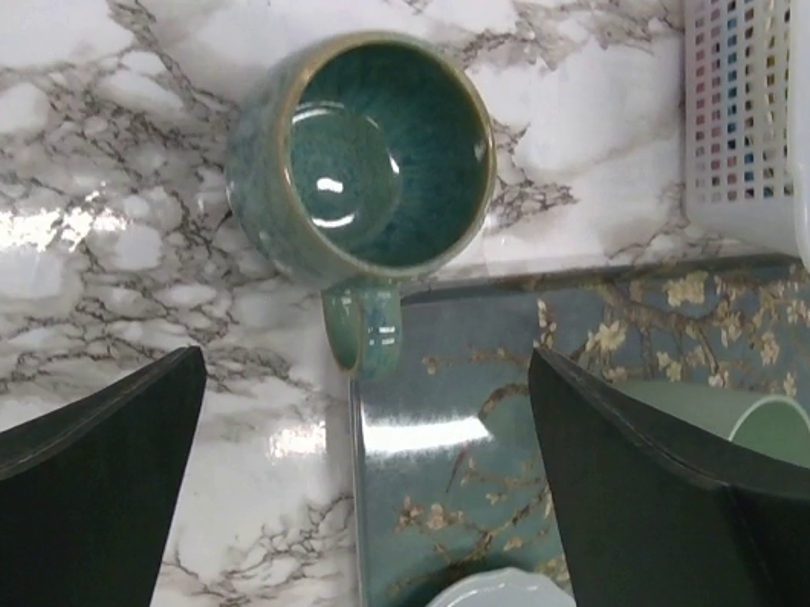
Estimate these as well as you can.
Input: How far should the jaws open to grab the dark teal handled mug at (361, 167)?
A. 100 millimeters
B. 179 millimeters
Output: A
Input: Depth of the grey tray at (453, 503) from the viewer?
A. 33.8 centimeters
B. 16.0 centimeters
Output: A
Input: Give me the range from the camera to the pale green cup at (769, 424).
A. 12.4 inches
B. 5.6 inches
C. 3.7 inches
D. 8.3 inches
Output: A
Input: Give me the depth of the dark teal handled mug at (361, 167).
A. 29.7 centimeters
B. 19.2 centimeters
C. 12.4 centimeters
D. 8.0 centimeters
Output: A
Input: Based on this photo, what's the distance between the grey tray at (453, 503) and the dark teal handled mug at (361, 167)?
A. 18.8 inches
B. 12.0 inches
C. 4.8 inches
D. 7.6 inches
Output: D
